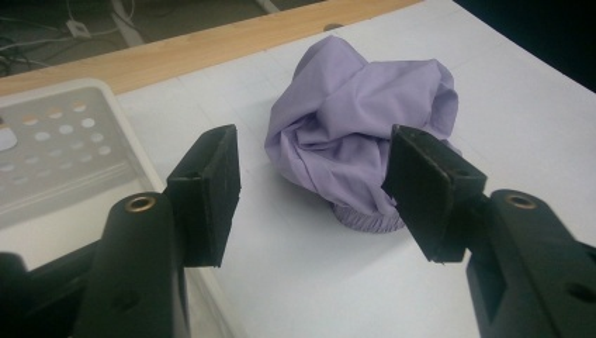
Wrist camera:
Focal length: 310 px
(1) Compute the depth of the point at [222, 278] in camera coordinates.
Solution: 23.1 cm.
(2) Any idea how far the point at [130, 93] is from the point at [413, 52]?
Solution: 38.4 cm.
(3) Is the camera more than 20 cm away from the point at [413, 52]?
Solution: Yes.
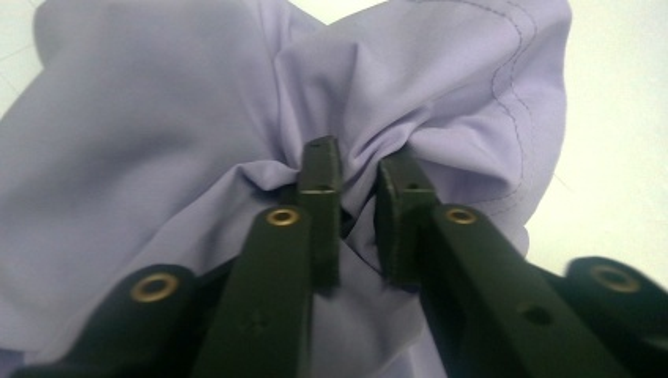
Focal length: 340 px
(4) Compute the depth of the point at [70, 112] in camera coordinates.
Solution: 13.7 cm.
(5) Any idea how far the point at [30, 265] is from the point at [164, 57]?
Solution: 9.5 cm.
(6) Is the camera more than 8 cm away from the point at [519, 29]?
Solution: Yes.
